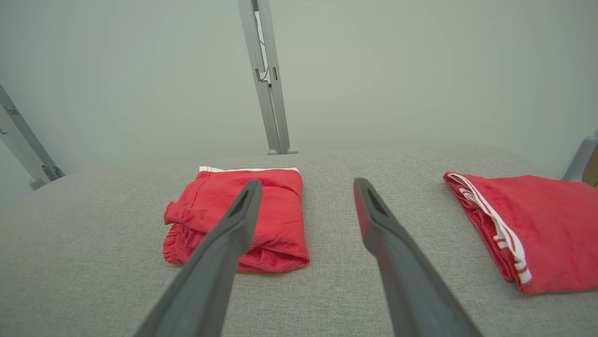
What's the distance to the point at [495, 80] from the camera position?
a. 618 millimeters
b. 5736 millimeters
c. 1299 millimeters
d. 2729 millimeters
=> a
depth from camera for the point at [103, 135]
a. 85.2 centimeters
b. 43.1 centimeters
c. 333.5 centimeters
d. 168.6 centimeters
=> a
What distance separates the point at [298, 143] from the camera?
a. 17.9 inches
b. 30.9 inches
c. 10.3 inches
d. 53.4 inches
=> b
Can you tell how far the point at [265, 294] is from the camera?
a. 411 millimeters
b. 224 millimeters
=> b
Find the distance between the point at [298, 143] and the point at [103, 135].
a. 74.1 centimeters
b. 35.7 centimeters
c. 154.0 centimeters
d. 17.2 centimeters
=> a
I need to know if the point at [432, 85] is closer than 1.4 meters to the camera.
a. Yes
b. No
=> a
